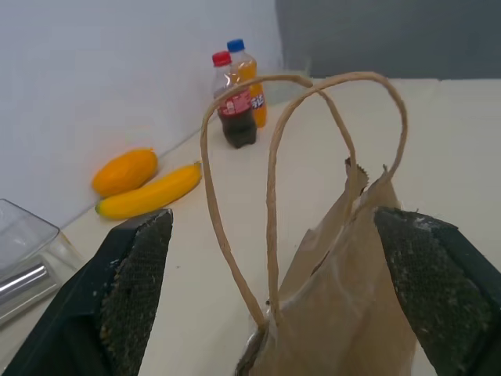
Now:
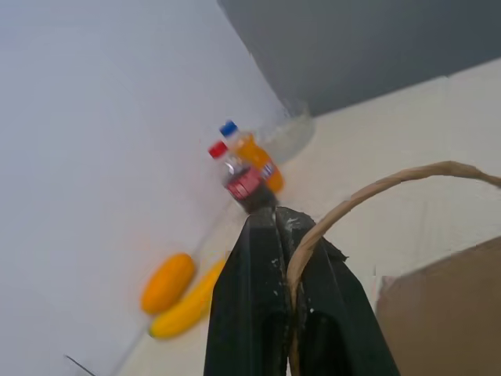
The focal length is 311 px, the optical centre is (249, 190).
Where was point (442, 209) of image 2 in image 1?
[405, 174]
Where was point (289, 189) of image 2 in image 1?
[268, 130]
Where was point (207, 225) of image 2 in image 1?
[178, 136]
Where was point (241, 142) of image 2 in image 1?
[244, 64]
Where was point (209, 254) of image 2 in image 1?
[174, 162]
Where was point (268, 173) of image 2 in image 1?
[258, 105]
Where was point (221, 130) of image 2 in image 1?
[229, 44]
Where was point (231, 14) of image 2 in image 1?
out of view
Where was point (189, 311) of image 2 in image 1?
[145, 199]
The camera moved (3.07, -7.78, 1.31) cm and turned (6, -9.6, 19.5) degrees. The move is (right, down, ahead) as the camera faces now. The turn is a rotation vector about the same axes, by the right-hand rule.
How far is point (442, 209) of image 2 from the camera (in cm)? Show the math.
Match in image 1: (405, 174)
Lens distortion: small
Without the rotation = (405, 174) rotated by (-6, 9.6, -19.5) degrees = (463, 141)
Disparity in y = 141 - 209 = -68 px
Pixels from centre = 141 - 190 = -49 px
Depth = (focal length · move down - pixels from centre · move ahead) / disparity = (311 · (-7.78) - (-49) · 1.31) / (-68) = (-2419.58 - (-64.19)) / (-68) = -2355.39 / (-68) = 34.6 cm
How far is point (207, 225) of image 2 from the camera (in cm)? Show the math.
Match in image 1: (178, 136)
Lens distortion: small
Without the rotation = (178, 136) rotated by (-6, 9.6, -19.5) degrees = (223, 187)
Disparity in y = 187 - 225 = -38 px
Pixels from centre = 187 - 190 = -3 px
Depth = (focal length · move down - pixels from centre · move ahead) / disparity = (311 · (-7.78) - (-3) · 1.31) / (-38) = (-2419.58 - (-3.93)) / (-38) = -2415.65 / (-38) = 63.6 cm
